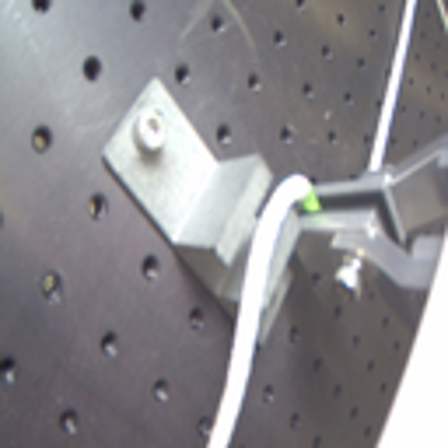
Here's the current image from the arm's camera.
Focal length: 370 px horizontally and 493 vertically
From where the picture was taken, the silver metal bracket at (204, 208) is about 0.126 m away.
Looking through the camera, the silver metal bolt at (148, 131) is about 0.119 m away.
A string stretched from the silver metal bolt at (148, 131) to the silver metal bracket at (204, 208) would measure 0.027 m.
